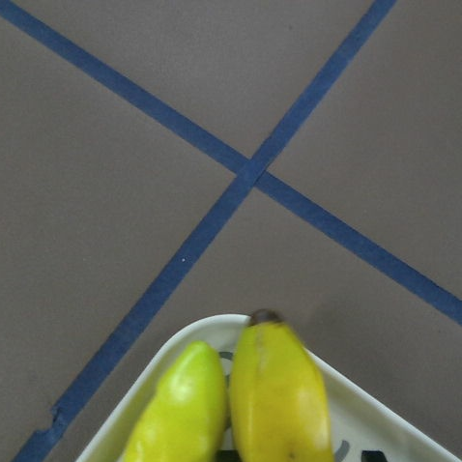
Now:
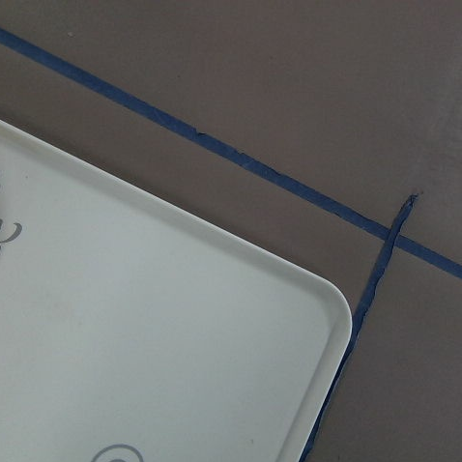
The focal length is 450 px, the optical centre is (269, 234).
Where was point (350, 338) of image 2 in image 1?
out of view
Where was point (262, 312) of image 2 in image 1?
out of view
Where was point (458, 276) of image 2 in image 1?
out of view
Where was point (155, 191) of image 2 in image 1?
out of view
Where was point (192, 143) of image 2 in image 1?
out of view
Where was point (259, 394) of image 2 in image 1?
out of view
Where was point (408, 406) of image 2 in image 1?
out of view
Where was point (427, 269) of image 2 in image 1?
out of view
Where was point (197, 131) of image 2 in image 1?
out of view
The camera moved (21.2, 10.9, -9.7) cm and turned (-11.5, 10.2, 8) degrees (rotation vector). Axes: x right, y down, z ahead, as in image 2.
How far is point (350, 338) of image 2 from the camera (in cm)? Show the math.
Same point in image 1: out of view, so can't triangulate
Estimated depth ~ 33.3 cm
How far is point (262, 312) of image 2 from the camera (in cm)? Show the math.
Same point in image 1: out of view, so can't triangulate
Estimated depth ~ 32.1 cm
